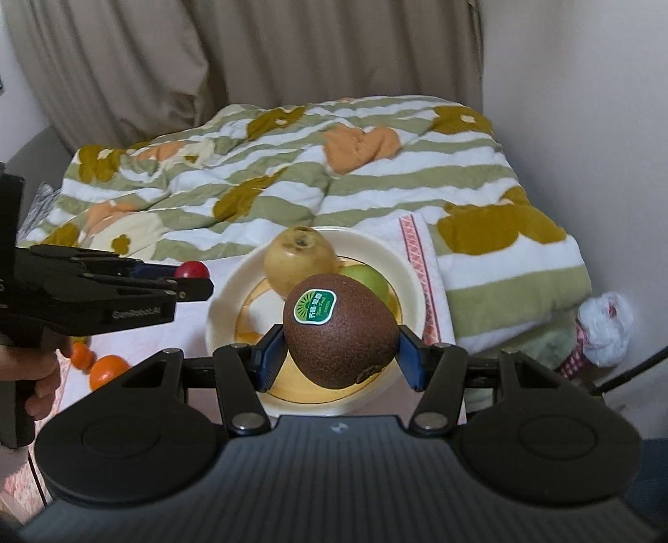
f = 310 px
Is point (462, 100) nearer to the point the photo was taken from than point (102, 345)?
no
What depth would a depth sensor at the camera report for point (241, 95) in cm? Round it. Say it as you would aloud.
one hundred twenty-one centimetres
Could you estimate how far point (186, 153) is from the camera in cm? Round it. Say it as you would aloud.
ninety-eight centimetres
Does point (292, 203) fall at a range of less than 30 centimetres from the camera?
no
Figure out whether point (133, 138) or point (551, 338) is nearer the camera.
point (551, 338)
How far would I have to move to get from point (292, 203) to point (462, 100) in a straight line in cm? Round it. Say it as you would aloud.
ninety-nine centimetres
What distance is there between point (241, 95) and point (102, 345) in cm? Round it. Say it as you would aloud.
one hundred twenty-four centimetres
